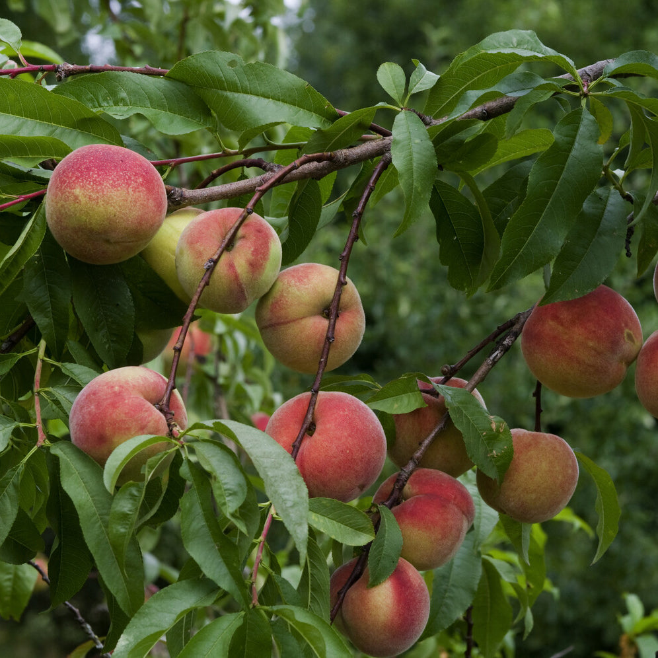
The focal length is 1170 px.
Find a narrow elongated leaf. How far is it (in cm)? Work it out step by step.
Pixel: (551, 199)
Endpoints: (495, 289), (592, 117)
Size in the image = sqrt((592 - 495)^2 + (289 - 117)^2) = 197 px
Physical size: about 10.9 cm
Depth = focal length * physical size / size in the image = 1170 * 10.9 / 197 = 64.7 cm
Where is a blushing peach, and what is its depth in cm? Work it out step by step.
Pixel: (332, 442)
Endpoints: (286, 402), (373, 481)
Size in the image = sqrt((373 - 286)^2 + (481 - 402)^2) = 118 px
Physical size: about 6.8 cm
Depth = focal length * physical size / size in the image = 1170 * 6.8 / 118 = 67.4 cm
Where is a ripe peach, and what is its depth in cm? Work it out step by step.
Pixel: (582, 343)
Endpoints: (528, 363), (639, 322)
Size in the image = sqrt((639 - 528)^2 + (363 - 322)^2) = 118 px
Physical size: about 7.4 cm
Depth = focal length * physical size / size in the image = 1170 * 7.4 / 118 = 73.4 cm
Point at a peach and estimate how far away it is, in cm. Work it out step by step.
Pixel: (104, 203)
Endpoints: (55, 239), (154, 168)
Size in the image = sqrt((154 - 55)^2 + (239 - 168)^2) = 122 px
Physical size: about 6.8 cm
Depth = focal length * physical size / size in the image = 1170 * 6.8 / 122 = 65.2 cm
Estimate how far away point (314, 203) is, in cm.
76.3
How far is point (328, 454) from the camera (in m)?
0.661
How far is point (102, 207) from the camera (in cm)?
64.4
